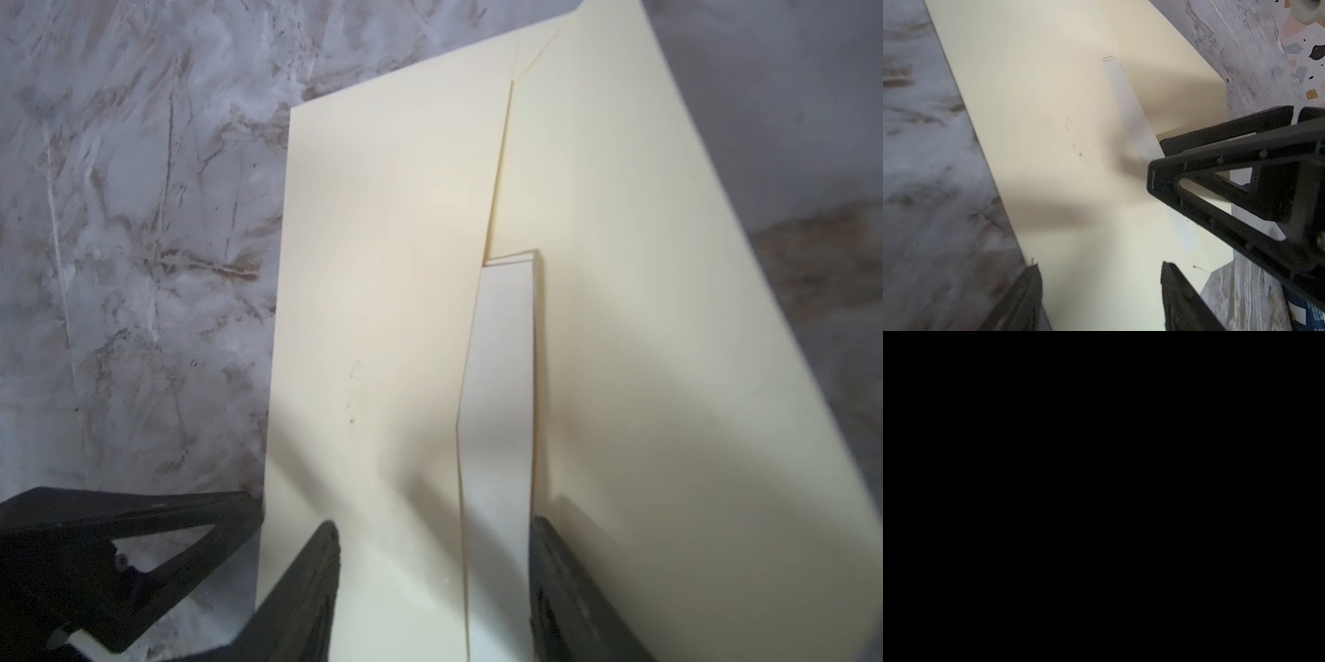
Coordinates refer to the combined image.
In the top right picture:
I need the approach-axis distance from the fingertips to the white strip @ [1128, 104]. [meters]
0.090 m.
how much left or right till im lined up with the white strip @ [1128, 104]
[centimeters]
Right 2.0 cm.
